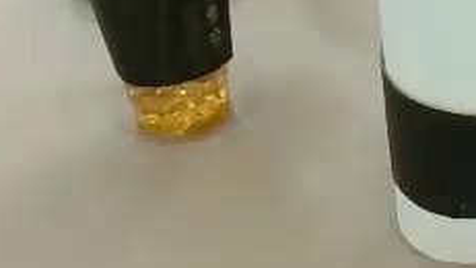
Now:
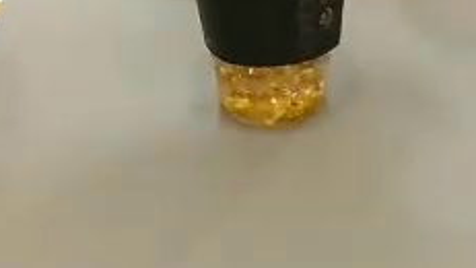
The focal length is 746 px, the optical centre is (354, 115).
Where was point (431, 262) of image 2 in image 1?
[322, 245]
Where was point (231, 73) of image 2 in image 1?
[140, 94]
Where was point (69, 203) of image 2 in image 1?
[11, 223]
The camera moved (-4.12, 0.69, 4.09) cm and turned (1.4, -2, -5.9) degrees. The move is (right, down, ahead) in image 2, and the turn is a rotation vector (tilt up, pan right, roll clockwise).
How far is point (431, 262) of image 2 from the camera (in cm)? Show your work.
Match in image 1: (322, 245)
Lens distortion: small
With the camera's turn undone = (322, 245) rotated by (-1.4, 2, 5.9) degrees = (334, 261)
Disparity in x = 334 - 431 = -97 px
Pixels from centre = 334 - 354 = -20 px
Depth = (focal length * move right - pixels from centre * move ahead) / disparity = (746 * (-4.12) - (-20) * 4.09) / (-97) = (-3073.52 - (-81.8)) / (-97) = -2991.72 / (-97) = 30.8 cm
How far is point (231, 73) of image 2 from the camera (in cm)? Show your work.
Match in image 1: (140, 94)
Lens distortion: too large to triangulate
Depth ≈ 35.5 cm
